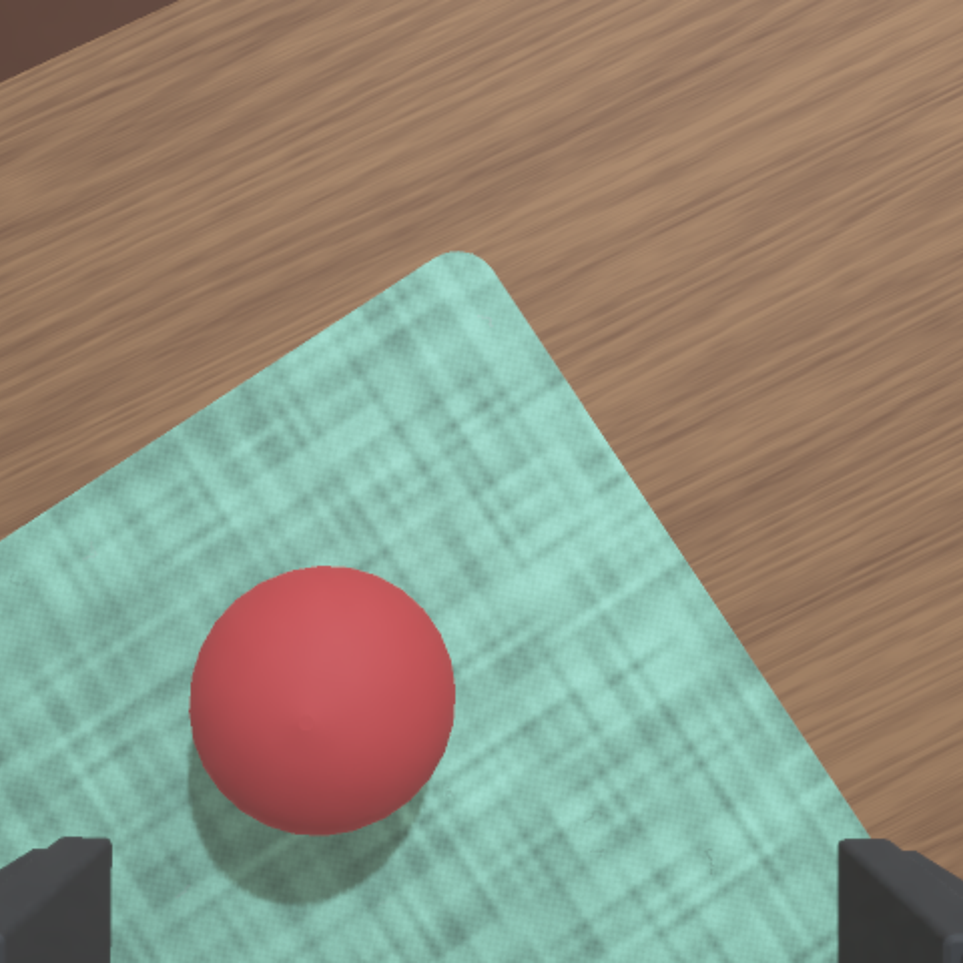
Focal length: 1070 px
Question: What's the left-right and up-down distance between where the gripper is pointing and the ball near column 322, row 701 (centimetres)?
Answer: left by 3.4 centimeters / up by 1.0 centimeters

Question: How far left/right must the TCP travel to sit in line with the spot at column 961, row 187 (centimetres)?
Answer: right by 14.3 centimeters

Question: For alignment with the spot at column 41, row 729, would you move the gripper left or right?
Answer: left

Question: I need the approach-axis distance from the fingertips to the ball near column 322, row 701. I need it in centimetres.
Answer: 11.2 centimeters

Question: So if I just push forward from here, do I pass within 5 centimeters of the spot at column 470, row 955? Write 1 for yes and 0 for no.
Answer: 0

Question: Before grasping, in my camera's picture, do I need to go up or down to point straight at the spot at column 961, row 187?
Answer: up

Question: if the hand moves 8 centimeters straight ahead, does it still fall short of the spot at column 470, row 955
Write 1 for yes and 0 for no.
Answer: 1

Question: Would moving the gripper 10 centimeters in its pointing direction leave it still before the spot at column 41, row 729? Write 1 for yes and 0 for no.
Answer: 1

